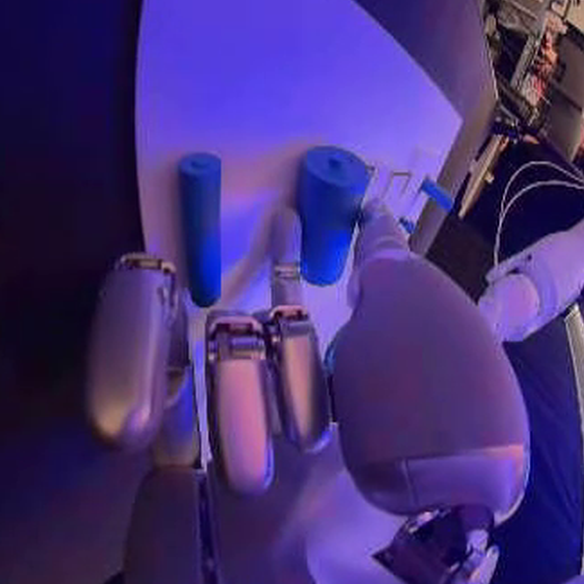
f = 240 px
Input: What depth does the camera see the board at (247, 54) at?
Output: About 7.0 centimeters.
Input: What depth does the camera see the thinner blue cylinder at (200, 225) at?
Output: About 7.9 centimeters.
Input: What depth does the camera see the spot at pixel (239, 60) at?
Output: About 7.0 centimeters.
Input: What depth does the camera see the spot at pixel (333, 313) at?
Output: About 28.1 centimeters.
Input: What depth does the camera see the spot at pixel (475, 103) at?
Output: About 27.3 centimeters.
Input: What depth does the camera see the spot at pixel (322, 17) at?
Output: About 7.6 centimeters.
